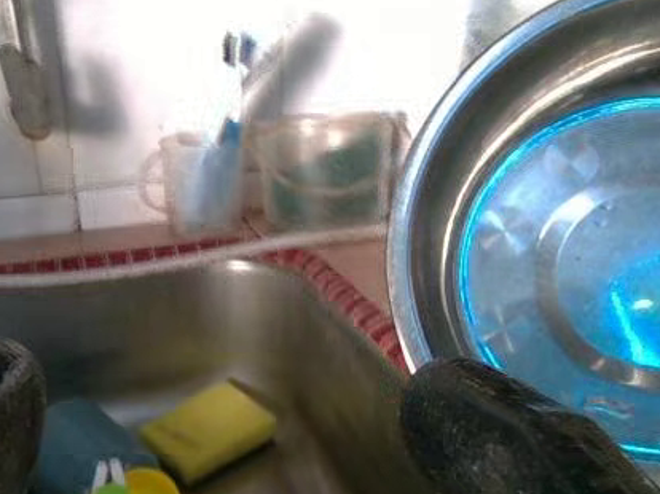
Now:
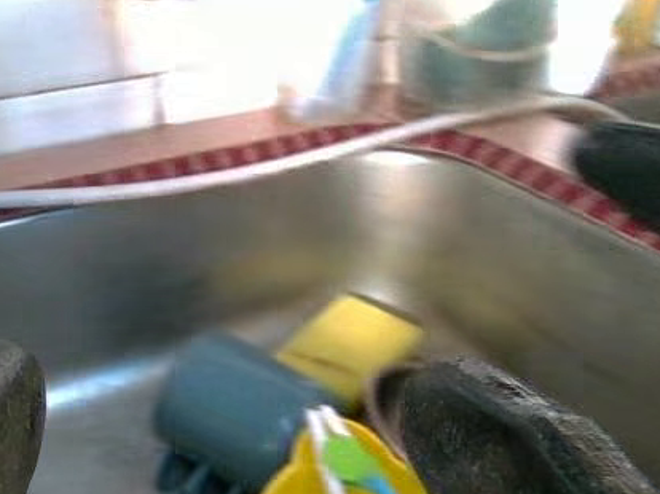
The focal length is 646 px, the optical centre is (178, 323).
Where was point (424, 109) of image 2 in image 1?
[278, 229]
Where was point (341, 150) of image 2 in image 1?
[203, 260]
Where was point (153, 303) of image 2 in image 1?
[47, 373]
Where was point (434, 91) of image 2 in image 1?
[281, 216]
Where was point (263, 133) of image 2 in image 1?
[152, 241]
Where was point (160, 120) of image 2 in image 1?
[77, 226]
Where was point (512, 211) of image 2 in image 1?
[325, 319]
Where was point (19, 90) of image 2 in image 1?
out of view
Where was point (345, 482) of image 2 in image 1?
out of view
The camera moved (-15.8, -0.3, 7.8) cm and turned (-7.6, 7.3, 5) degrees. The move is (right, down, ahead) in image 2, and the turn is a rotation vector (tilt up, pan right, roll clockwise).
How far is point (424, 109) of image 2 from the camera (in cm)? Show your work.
Match in image 1: (278, 229)
Lens distortion: small
Without the rotation = (278, 229) rotated by (7.6, -7.3, -5) degrees = (184, 136)
Disparity in x = 184 - 424 = -240 px
Pixels from centre = 184 - 178 = 6 px
Depth = (focal length * move right - pixels from centre * move ahead) / disparity = (646 * (-15.8) - 6 * 7.8) / (-240) = (-10206.8 - 46.8) / (-240) = -10253.6 / (-240) = 42.7 cm
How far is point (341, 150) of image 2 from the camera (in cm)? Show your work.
Match in image 1: (203, 260)
Lens distortion: small
Without the rotation = (203, 260) rotated by (7.6, -7.3, -5) degrees = (111, 173)
Disparity in x = 111 - 341 = -230 px
Pixels from centre = 111 - 178 = -67 px
Depth = (focal length * move right - pixels from centre * move ahead) / disparity = (646 * (-15.8) - (-67) * 7.8) / (-230) = (-10206.8 - (-522.6)) / (-230) = -9684.2 / (-230) = 42.1 cm
